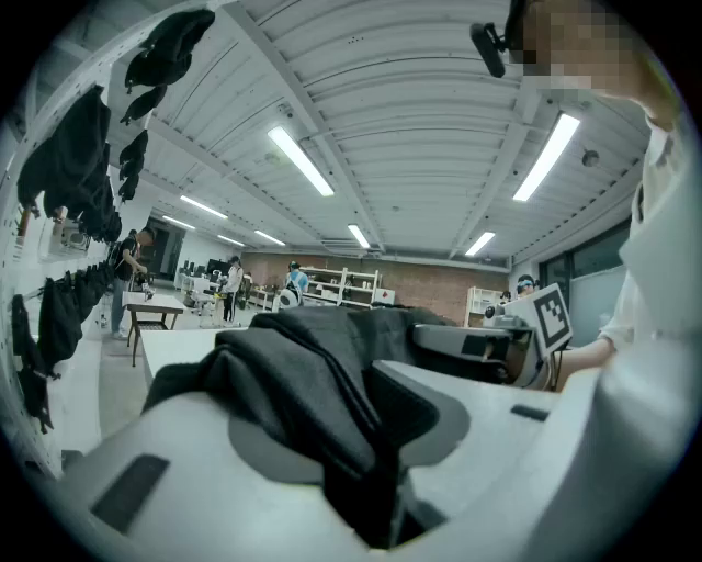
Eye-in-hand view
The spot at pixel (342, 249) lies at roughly 16.8 feet from the camera.
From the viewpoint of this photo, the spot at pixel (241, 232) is 16.3 feet away.
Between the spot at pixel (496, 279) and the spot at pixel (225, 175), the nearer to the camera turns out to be the spot at pixel (225, 175).
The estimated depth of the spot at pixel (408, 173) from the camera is 6.6 feet.
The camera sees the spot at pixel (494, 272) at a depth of 13.5 feet.
